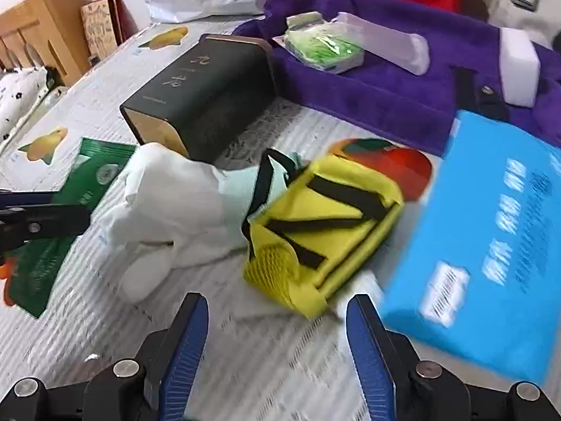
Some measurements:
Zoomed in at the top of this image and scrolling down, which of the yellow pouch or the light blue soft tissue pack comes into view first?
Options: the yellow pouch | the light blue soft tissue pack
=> the yellow pouch
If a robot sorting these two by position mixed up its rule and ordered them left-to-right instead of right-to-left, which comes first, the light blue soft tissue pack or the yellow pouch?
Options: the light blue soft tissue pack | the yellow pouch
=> the yellow pouch
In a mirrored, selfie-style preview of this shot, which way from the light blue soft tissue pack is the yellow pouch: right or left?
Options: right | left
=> right
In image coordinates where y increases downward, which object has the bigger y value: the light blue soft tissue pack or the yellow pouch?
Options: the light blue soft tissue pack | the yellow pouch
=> the light blue soft tissue pack
